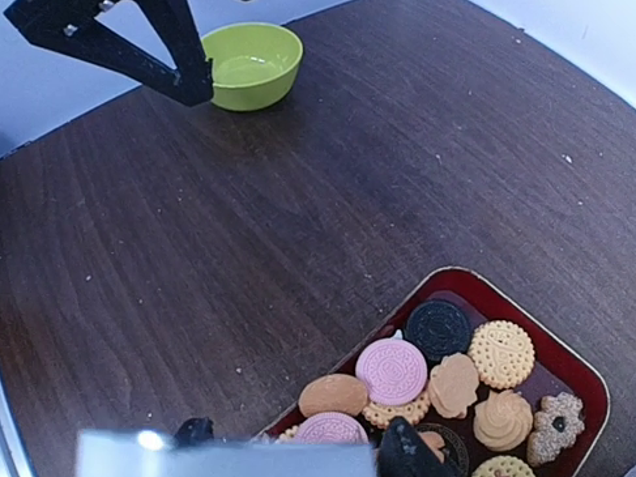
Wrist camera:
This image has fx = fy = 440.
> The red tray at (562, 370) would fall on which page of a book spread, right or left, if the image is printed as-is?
right
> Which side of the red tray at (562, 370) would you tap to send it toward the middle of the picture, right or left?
right
